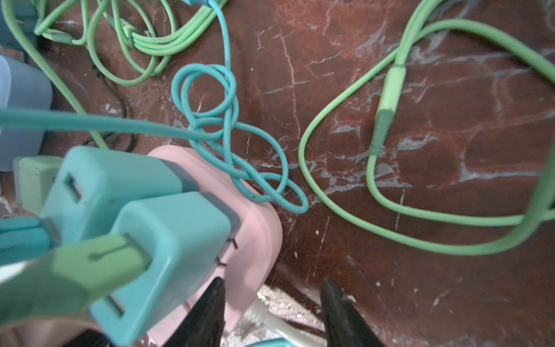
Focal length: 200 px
> Suppose a sound pulse were emitted from the camera. Which would it hit sooner, the teal plug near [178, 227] or the pink socket block near [249, 260]?
The teal plug
> Does `assert z(the teal plug) >= z(the pink socket block near [249, 260])` pass, with z the distance along the camera's optical axis?
No
> Suppose the arm on whichever side of the frame is closer handles the teal plug. Is that the right-side arm?
No
> To slide the teal plug to the horizontal centre of the photo, which way should it move, right or left?
Right
